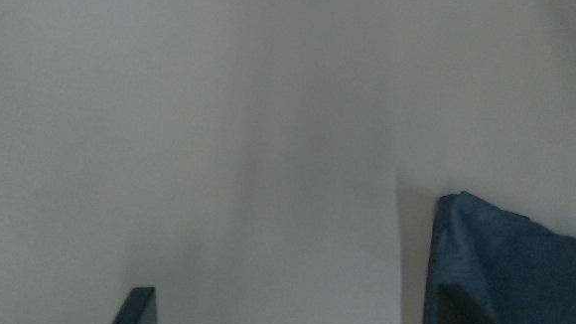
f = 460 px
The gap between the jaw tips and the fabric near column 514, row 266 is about 17.4cm.
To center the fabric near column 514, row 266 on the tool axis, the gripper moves 13.5cm right and 3.6cm down.
